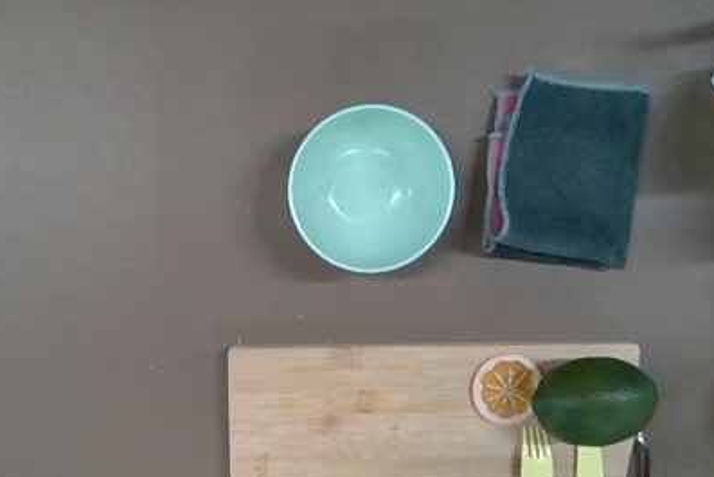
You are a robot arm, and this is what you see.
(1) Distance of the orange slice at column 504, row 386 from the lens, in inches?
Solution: 21.8 in.
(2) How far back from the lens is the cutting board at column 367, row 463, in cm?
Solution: 57.1 cm.
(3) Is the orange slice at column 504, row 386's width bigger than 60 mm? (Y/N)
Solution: N.
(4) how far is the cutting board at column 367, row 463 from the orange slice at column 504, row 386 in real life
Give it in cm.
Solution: 12.6 cm.
